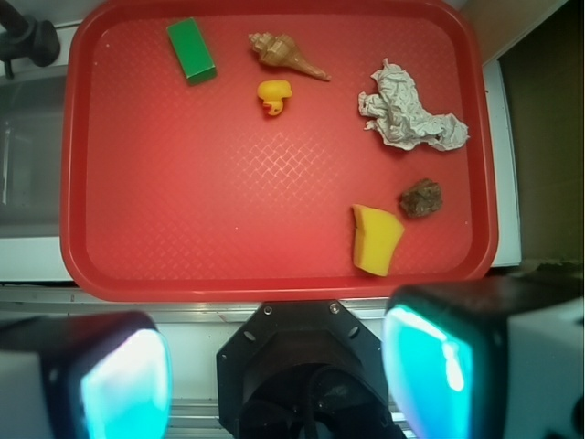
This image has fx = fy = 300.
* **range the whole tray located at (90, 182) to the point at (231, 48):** 0.188m
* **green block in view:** yes
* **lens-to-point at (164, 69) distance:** 0.287m
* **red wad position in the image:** not in view
